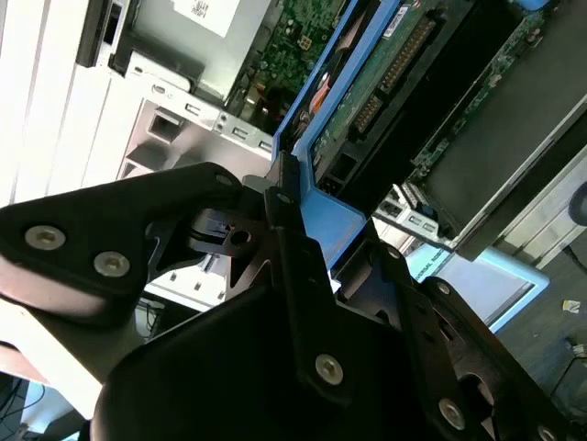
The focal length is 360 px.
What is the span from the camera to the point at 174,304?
4.456 feet

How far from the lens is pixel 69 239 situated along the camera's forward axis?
7.0 centimetres

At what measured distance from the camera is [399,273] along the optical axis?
0.12 meters

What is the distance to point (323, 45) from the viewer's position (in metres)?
0.38

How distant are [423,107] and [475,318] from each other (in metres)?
0.07

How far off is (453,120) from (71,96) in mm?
449

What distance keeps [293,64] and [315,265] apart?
349 mm

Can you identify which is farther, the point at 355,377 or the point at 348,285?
the point at 348,285

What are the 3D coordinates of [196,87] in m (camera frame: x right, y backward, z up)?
(-0.070, -0.265, 0.095)

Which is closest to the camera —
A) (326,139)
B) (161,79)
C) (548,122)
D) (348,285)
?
(348,285)

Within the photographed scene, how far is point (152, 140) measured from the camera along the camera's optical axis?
17.49 inches

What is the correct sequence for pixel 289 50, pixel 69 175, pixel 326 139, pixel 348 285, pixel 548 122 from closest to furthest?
1. pixel 348 285
2. pixel 326 139
3. pixel 548 122
4. pixel 289 50
5. pixel 69 175

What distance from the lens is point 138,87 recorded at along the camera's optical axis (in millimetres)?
256

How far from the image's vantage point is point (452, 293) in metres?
0.12

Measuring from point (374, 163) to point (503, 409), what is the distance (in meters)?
0.08

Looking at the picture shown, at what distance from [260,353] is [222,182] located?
56mm

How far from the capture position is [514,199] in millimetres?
303

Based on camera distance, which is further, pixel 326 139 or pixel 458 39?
pixel 326 139

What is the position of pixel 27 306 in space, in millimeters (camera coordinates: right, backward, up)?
(-48, -66, -16)

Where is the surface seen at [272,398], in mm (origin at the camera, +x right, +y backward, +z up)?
(-3, -63, -32)

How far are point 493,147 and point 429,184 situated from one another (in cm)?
10.1

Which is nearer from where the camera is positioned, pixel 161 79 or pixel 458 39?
pixel 458 39

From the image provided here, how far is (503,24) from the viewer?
10.9 cm
